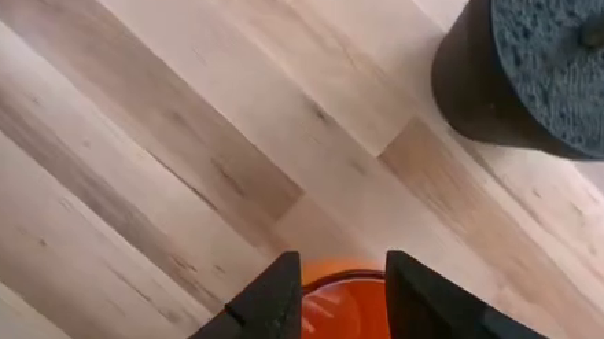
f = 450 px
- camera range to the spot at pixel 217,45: 26.4 cm
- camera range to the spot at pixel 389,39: 27.9 cm
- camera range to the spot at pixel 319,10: 27.4 cm
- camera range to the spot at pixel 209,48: 26.3 cm
